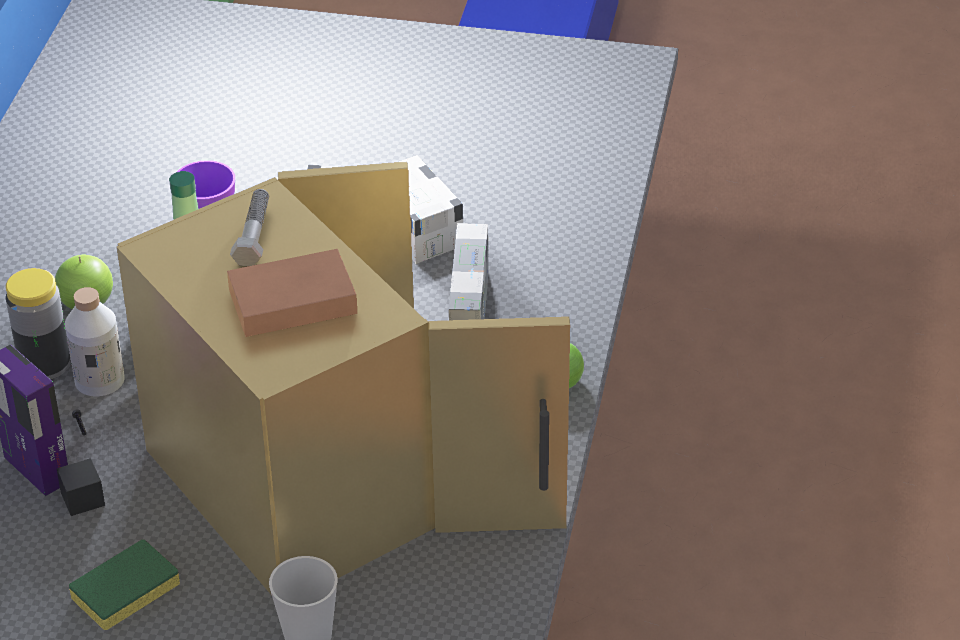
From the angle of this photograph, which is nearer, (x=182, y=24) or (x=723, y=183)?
(x=182, y=24)

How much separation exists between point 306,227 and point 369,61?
0.852 m

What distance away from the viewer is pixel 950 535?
3620 mm

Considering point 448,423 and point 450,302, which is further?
point 450,302

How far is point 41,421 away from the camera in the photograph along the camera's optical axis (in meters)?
2.706

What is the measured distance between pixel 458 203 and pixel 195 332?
0.648m

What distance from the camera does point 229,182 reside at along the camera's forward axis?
310.1 cm

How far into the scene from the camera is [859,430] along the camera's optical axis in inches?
149.56

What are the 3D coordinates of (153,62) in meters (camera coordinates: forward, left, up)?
(3.452, 0.485, 0.383)

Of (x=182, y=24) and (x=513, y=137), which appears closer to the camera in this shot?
(x=513, y=137)

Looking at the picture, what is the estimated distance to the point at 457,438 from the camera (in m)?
2.621

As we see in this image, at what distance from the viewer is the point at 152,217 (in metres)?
3.175

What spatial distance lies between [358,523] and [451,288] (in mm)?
409

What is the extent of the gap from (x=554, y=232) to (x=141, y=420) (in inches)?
24.92

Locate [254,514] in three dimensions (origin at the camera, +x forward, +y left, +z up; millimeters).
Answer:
(2591, 251, -217)

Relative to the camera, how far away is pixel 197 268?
8.502ft

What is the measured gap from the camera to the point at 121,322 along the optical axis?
9.883 feet
